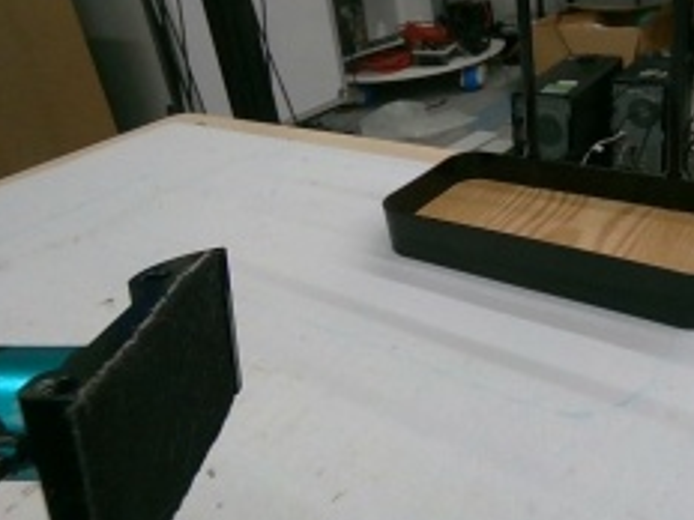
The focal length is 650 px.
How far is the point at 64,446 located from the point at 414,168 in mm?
458

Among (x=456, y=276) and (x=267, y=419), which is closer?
(x=267, y=419)

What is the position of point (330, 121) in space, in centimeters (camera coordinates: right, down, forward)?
(-6.1, -59.6, 281.2)

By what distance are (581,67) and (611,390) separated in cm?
168.9

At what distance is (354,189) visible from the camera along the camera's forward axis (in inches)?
19.35

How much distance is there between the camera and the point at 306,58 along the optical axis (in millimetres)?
2579

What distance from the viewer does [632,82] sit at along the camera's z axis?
64.15 inches

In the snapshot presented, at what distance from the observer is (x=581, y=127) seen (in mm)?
1602

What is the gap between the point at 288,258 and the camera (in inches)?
16.22

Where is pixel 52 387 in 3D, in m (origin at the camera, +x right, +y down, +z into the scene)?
(-0.029, 0.013, 0.069)

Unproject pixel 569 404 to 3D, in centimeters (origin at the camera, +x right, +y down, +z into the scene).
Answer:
(9.1, 5.9, 25.6)

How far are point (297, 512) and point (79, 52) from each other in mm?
2003

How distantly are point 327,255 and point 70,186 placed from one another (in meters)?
0.31

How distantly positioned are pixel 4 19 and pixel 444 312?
74.01 inches

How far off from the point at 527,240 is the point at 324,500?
15.8 centimetres

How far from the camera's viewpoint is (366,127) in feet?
8.79

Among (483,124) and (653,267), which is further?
(483,124)

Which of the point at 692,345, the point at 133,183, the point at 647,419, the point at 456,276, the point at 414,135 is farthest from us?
the point at 414,135

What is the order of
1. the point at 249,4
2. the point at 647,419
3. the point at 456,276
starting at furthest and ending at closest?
1. the point at 249,4
2. the point at 456,276
3. the point at 647,419

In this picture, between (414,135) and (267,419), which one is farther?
(414,135)

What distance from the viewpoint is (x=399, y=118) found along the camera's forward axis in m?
2.72

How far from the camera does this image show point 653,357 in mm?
269

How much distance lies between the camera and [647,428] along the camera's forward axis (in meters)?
0.24
